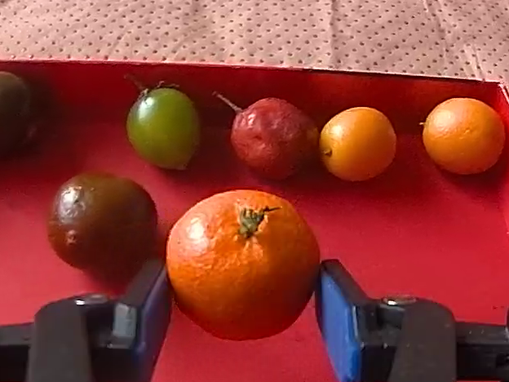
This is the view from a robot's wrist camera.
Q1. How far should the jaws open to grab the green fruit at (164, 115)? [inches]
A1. 1.2 in

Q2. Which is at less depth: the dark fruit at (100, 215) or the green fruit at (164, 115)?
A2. the dark fruit

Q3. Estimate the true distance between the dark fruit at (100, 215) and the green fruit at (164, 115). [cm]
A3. 5.9 cm

